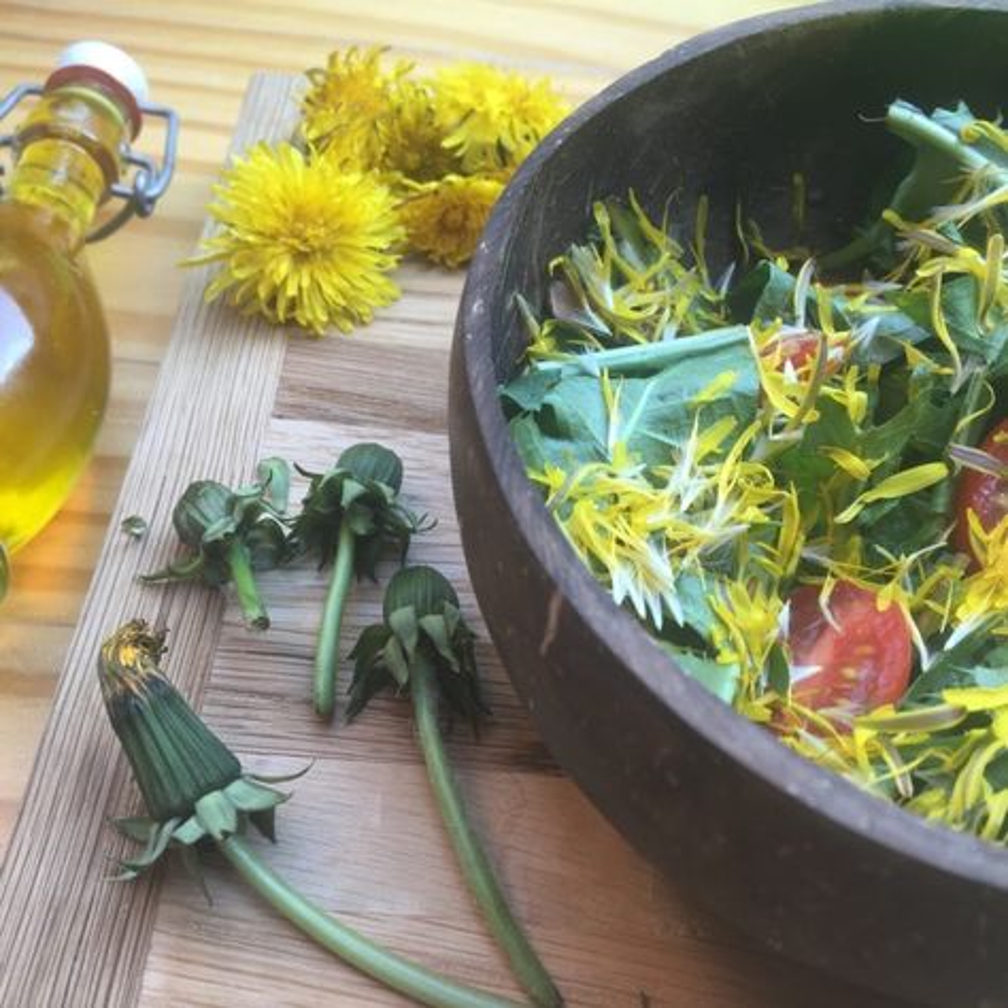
Would you mind estimating how wide the yellow dandelion flower at (303, 239) is, in cm? No need to be exact. Tell me briefly.
=> Just about 4 cm.
Depth of the cherry tomato half at (847, 649) from the viewer, in cm? No need to be exact. Tell me briefly.
=> Estimated at 35 cm.
For a two-finger grasp, how wide is the cherry tomato half at (847, 649), in cm? No need to be exact. Tell me briefly.
=> Something like 2 cm.
